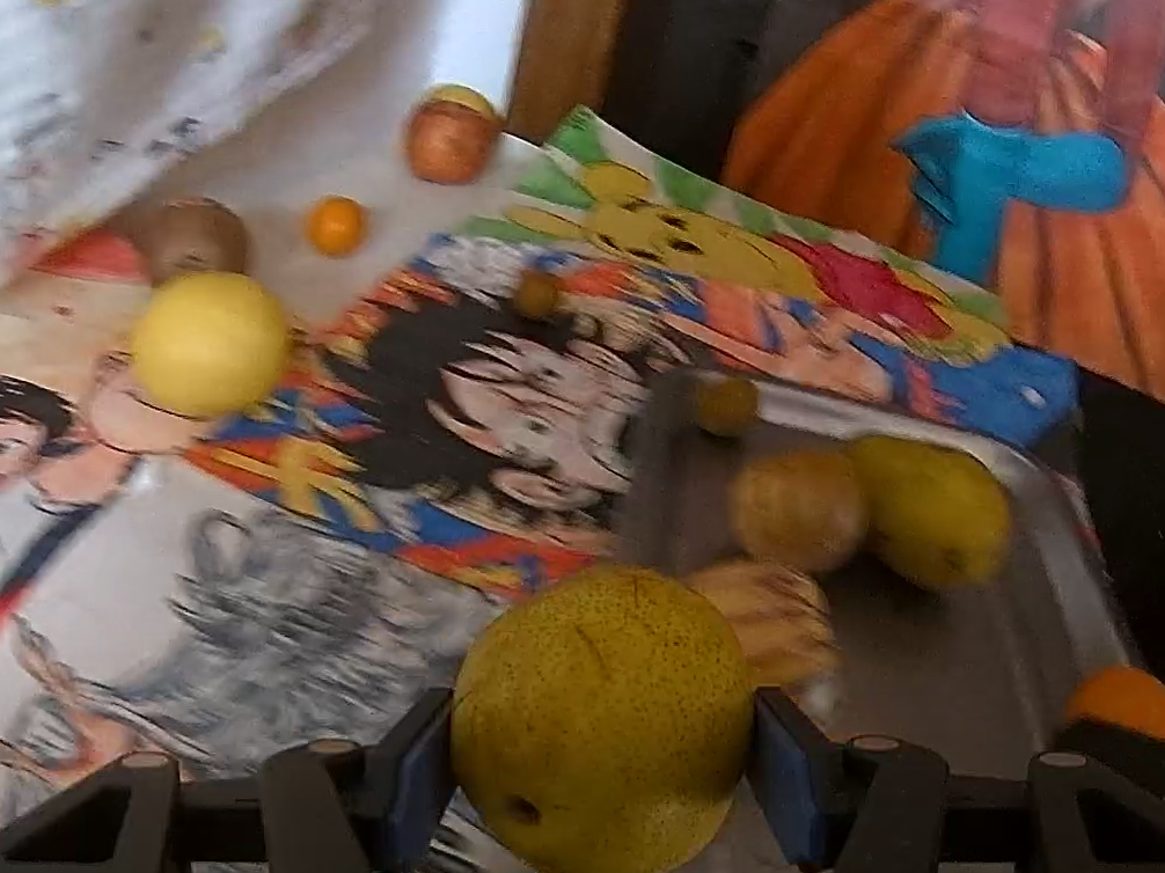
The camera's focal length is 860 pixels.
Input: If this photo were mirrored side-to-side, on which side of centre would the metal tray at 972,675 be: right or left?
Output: Left.
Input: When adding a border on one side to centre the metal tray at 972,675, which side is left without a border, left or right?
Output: Left.
